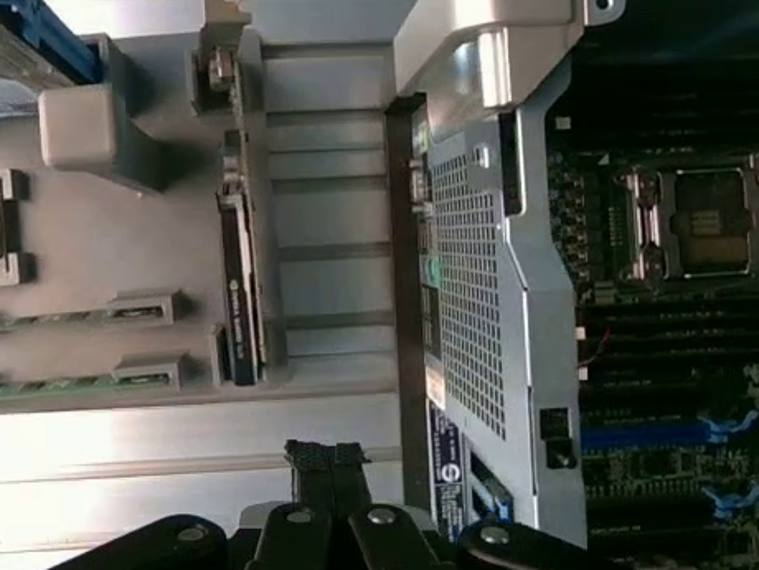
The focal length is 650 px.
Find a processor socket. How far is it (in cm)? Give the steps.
Position in the image: (705, 220)
Opposite edges: (700, 168), (708, 277)
Size in pixels = √((708 - 700)² + (277 - 168)²) = 109 px
Real size ≈ 6.2 cm
Distance from the camera = focal length × real size / size in pixels = 650 × 6.2 / 109 = 37.0 cm
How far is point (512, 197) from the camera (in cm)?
23.2
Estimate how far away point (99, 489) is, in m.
0.372
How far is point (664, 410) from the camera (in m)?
0.367
